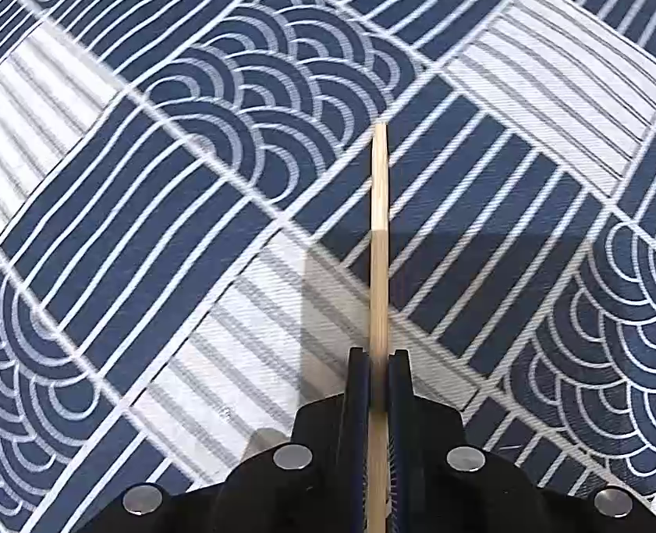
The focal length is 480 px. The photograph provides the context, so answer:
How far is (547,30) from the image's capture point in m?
0.155

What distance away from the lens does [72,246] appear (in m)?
0.140

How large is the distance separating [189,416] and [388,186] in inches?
3.52

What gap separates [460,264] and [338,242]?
0.118 feet

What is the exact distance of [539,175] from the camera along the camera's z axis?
142 millimetres

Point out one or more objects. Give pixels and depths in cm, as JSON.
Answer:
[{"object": "blue patterned tablecloth", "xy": [235, 104], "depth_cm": 14.9}]

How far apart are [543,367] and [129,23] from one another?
0.626ft

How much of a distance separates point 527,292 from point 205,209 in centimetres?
10.0

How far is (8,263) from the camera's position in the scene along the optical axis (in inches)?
5.50

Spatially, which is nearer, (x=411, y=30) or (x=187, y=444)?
(x=187, y=444)

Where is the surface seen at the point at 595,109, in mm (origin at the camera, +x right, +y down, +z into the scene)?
(95, -56, 147)

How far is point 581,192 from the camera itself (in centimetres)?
14.0

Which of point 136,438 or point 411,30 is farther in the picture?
point 411,30

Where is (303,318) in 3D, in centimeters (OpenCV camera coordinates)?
(-0.7, 1.4, 13.4)

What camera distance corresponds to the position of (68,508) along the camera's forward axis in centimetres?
12.3

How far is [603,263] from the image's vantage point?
0.444 feet

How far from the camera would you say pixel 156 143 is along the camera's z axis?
0.482 feet
